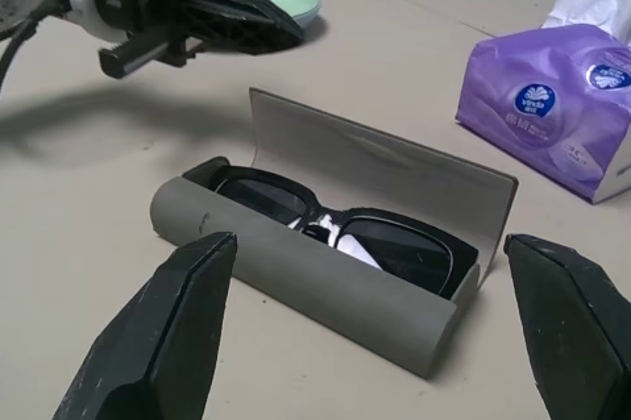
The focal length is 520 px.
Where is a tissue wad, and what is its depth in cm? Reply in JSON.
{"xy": [564, 98], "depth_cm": 30.8}
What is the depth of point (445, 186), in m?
0.26
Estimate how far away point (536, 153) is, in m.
0.33
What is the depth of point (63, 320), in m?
0.21
